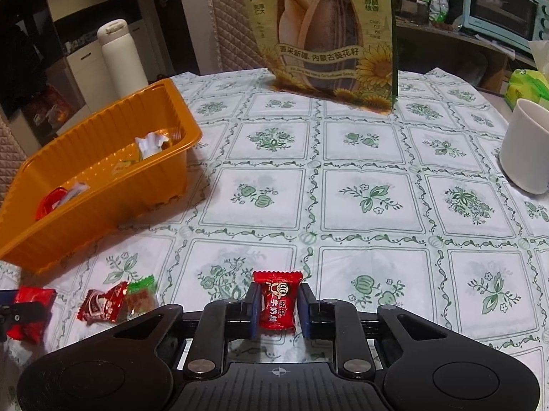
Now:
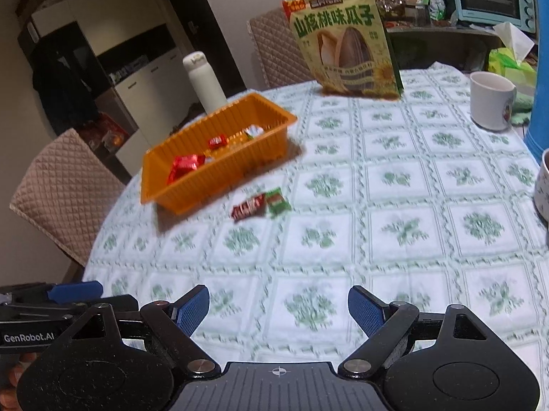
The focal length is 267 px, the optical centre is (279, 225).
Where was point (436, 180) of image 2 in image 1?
[450, 301]
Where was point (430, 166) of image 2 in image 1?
[443, 265]
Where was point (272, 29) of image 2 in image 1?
[237, 4]
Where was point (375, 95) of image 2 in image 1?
[354, 101]
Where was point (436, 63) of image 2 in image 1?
[438, 70]
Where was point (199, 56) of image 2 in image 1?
[117, 25]
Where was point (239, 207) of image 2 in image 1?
[91, 302]
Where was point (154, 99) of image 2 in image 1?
[107, 73]
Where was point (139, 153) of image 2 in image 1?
hidden
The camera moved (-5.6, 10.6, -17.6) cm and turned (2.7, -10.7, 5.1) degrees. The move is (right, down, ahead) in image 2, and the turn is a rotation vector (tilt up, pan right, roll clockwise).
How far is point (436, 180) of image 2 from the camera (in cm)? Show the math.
Match in image 1: (450, 301)
Lens distortion: too large to triangulate
Depth: about 30.0 cm
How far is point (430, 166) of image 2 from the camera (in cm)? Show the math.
Match in image 1: (443, 265)
Lens distortion: too large to triangulate
Depth: about 31.7 cm
